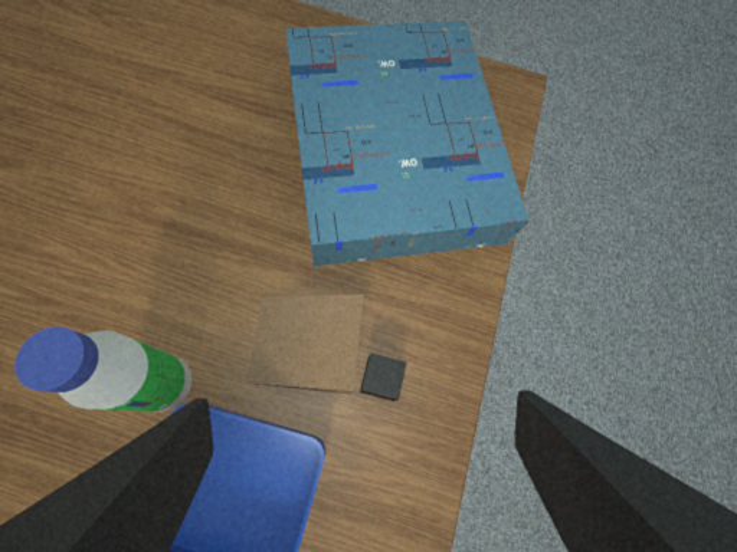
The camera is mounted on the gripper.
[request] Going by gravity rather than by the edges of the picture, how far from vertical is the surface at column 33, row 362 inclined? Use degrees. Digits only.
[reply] 90
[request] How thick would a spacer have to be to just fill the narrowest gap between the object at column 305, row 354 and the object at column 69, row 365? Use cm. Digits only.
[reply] 4
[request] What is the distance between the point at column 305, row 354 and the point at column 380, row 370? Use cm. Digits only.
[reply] 6
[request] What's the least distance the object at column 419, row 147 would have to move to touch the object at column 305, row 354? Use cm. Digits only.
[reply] 3
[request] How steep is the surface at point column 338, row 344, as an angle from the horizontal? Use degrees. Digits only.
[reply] 26
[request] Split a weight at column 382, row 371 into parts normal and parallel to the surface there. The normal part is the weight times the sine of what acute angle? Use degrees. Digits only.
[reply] 90
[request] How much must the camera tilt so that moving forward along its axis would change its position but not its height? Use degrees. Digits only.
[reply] 70
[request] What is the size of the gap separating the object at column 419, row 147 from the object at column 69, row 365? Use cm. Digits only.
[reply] 13
